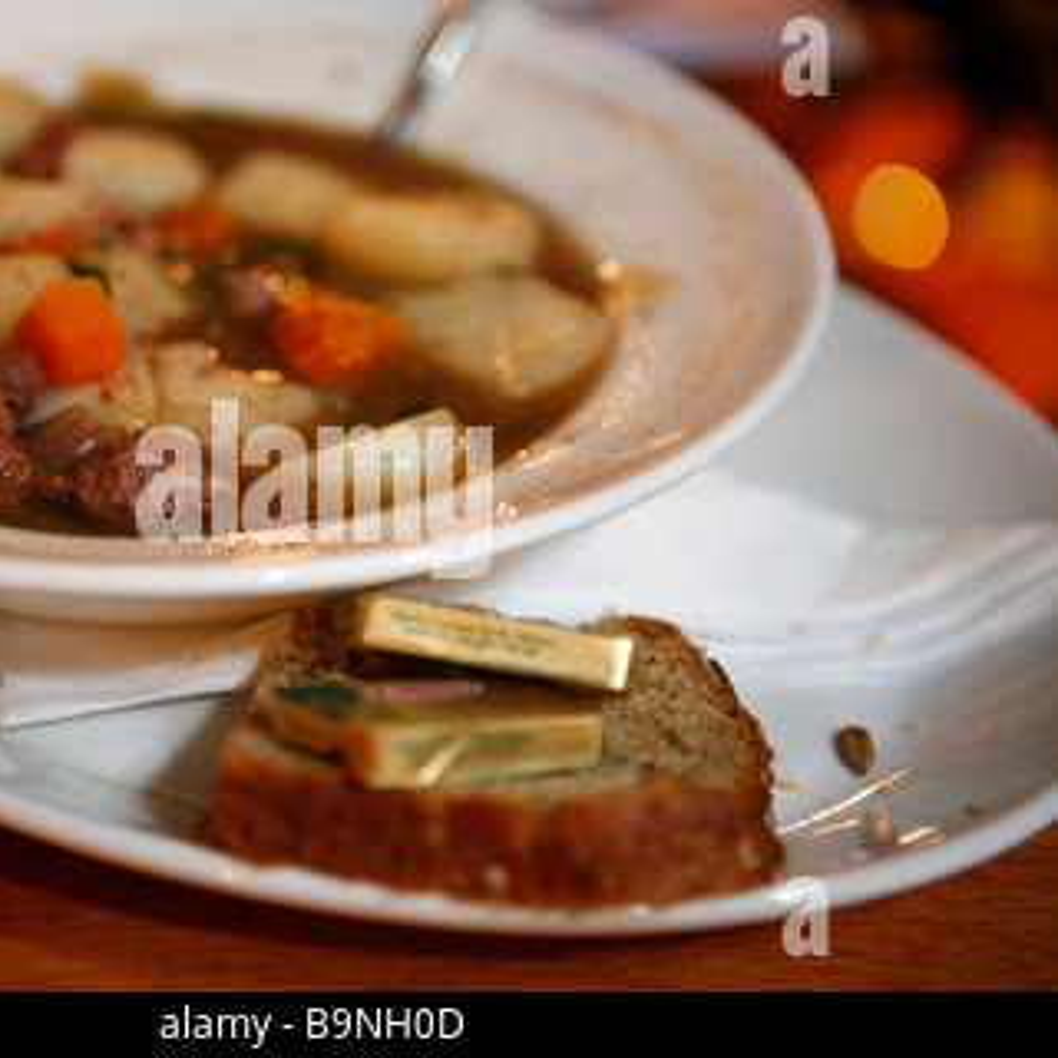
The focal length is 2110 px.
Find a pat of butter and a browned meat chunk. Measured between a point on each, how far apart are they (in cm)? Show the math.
Pat of butter: at (438, 729), depth ~ 31.8 cm
Browned meat chunk: at (123, 484), depth ~ 37.8 cm
Difference in the image plane ~ 6.5 cm
Depth difference = 37.8 - 31.8 = 6.0 cm
Straight-line distance = sqrt(difference in the image plane**2 + depth difference**2) = sqrt(6.5**2 + 6.0**2) = 8.8 cm
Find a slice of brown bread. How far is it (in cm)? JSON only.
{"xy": [533, 821], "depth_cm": 31.7}
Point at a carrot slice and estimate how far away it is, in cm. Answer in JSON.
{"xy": [335, 335], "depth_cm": 44.6}
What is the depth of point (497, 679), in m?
0.338
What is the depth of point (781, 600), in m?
0.399
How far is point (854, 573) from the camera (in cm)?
40.5
